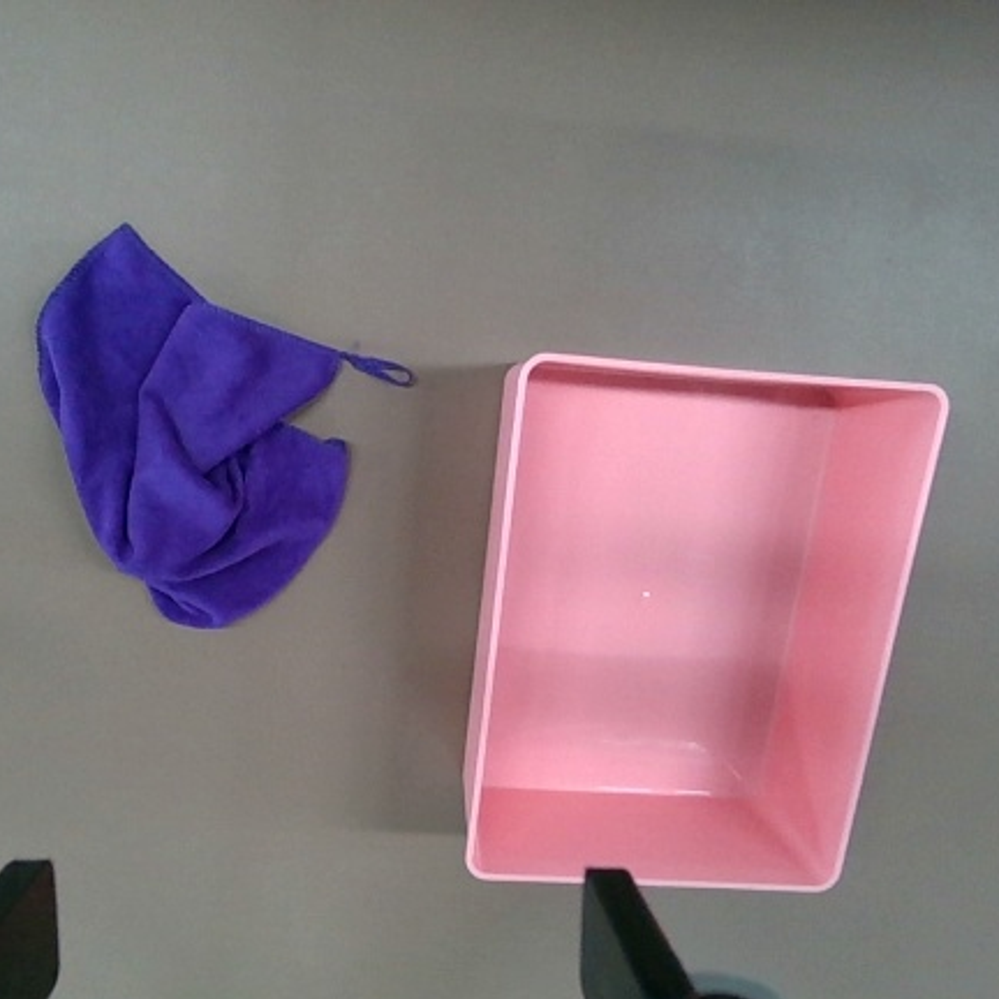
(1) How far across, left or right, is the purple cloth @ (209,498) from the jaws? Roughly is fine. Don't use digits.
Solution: left four inches
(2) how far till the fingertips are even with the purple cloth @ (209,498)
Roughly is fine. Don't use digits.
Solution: sixteen inches
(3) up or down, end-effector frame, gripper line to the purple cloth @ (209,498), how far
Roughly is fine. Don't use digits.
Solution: up two inches
